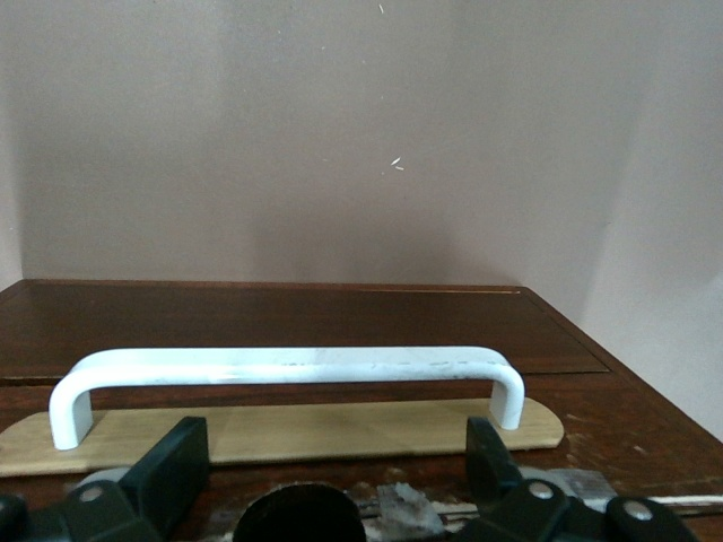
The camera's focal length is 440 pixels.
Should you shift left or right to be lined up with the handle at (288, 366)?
left

